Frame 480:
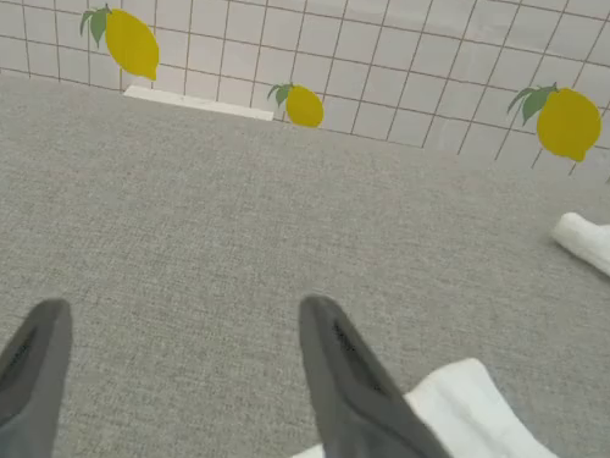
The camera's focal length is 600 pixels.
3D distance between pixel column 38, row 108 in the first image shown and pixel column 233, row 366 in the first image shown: 22.7 centimeters
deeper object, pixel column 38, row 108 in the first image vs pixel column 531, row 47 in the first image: pixel column 531, row 47 in the first image
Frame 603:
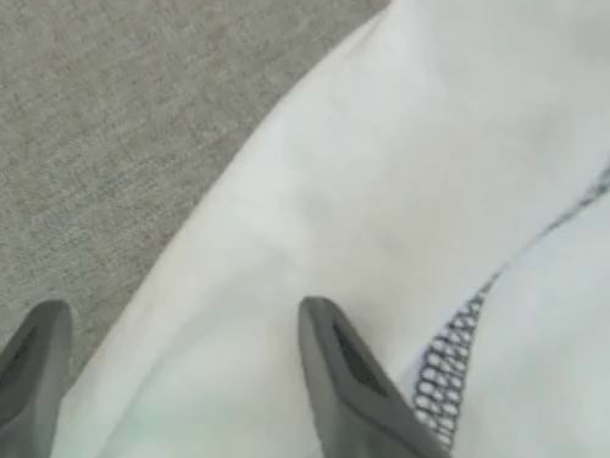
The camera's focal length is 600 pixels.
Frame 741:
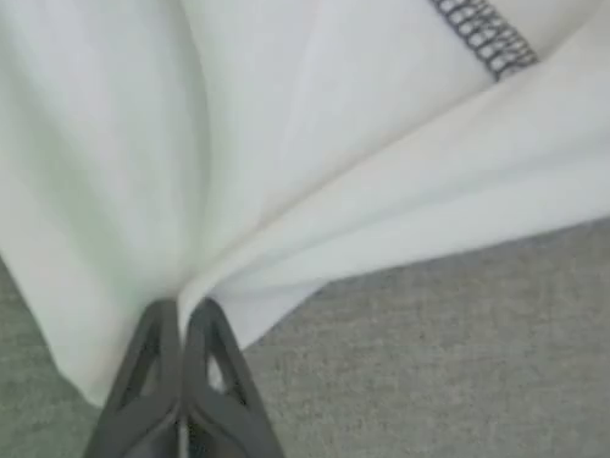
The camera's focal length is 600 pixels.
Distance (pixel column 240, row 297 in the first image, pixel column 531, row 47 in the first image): 72.2 centimeters
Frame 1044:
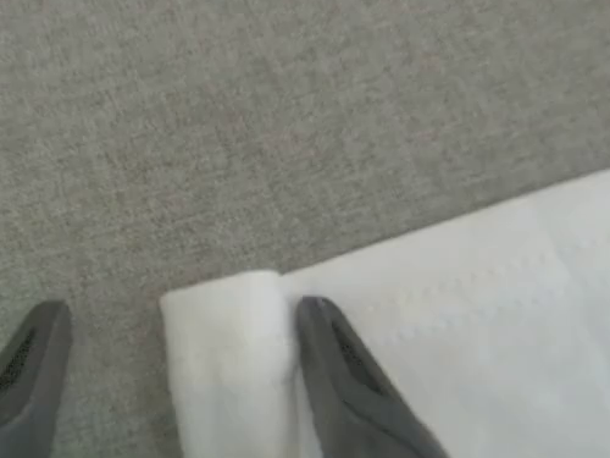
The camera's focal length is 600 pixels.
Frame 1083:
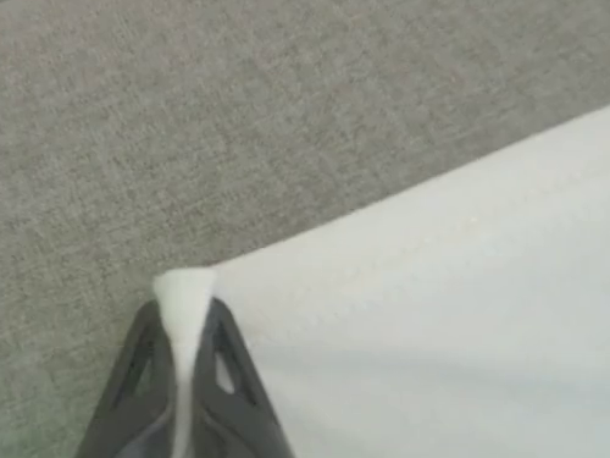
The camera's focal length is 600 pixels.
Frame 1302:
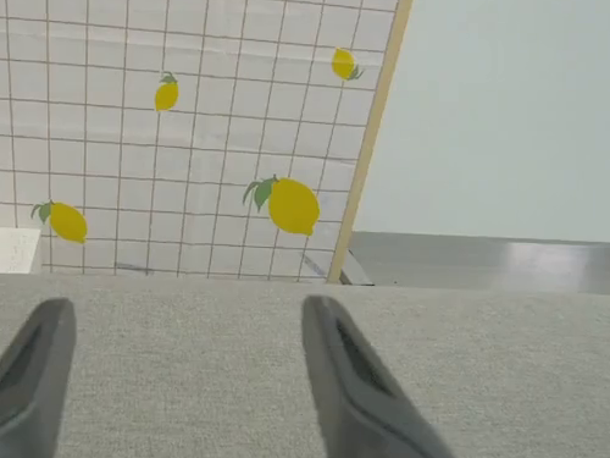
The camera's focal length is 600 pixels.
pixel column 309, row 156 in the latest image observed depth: 90.9 centimeters
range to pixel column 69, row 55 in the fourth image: 12.0 centimeters
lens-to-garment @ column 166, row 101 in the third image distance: 11.1 centimeters
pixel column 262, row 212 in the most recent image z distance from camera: 92.8 centimeters
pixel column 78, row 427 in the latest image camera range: 24.0 centimeters
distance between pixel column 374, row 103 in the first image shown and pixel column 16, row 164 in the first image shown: 66.6 centimeters
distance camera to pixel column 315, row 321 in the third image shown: 12.9 centimeters
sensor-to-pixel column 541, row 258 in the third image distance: 14.6 centimeters
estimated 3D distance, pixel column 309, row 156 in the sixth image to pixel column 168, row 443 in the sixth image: 69.4 centimeters
